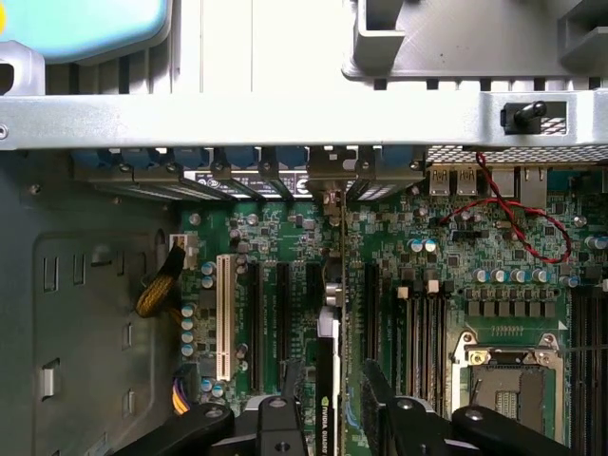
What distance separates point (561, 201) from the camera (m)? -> 0.259 metres
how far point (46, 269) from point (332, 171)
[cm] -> 12.2 centimetres
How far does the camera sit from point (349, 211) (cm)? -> 26.7 centimetres
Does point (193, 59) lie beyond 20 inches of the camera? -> no
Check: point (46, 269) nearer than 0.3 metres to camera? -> yes
